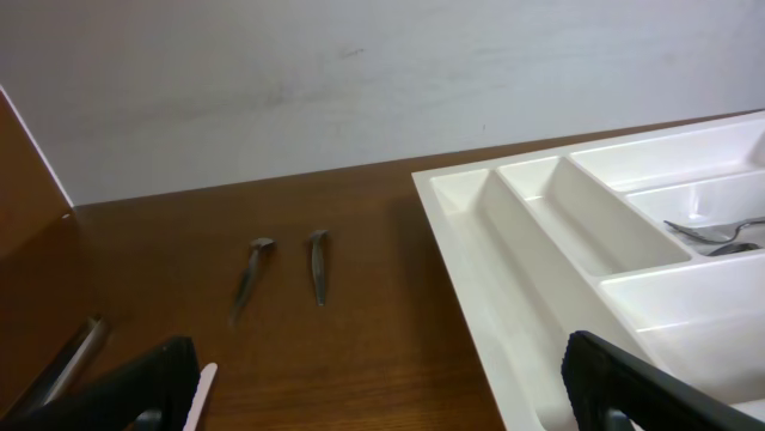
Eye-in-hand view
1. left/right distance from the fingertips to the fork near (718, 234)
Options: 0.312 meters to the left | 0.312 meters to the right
0.312 meters to the right
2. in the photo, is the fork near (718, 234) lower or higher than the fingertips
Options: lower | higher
higher
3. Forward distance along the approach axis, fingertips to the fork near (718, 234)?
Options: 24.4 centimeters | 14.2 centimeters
24.4 centimeters
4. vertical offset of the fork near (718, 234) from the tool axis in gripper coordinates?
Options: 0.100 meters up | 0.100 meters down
0.100 meters down
